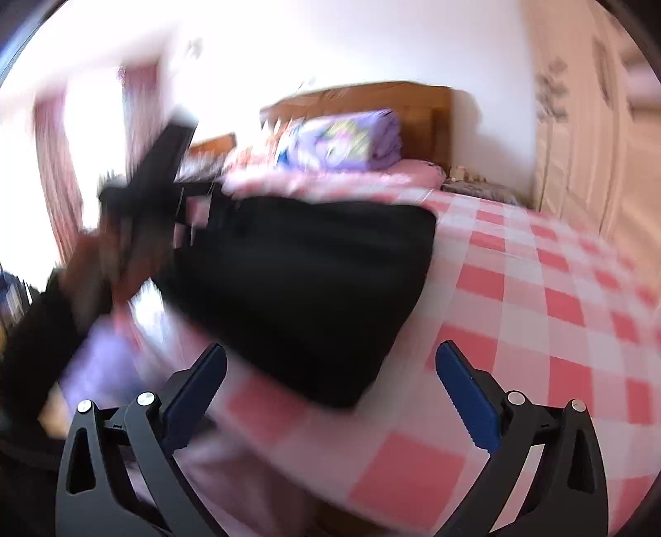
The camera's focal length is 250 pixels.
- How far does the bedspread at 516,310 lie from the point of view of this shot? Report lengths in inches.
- 8.6 inches
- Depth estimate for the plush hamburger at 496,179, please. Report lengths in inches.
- I can't see the plush hamburger here.
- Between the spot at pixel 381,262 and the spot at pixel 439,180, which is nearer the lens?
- The spot at pixel 381,262
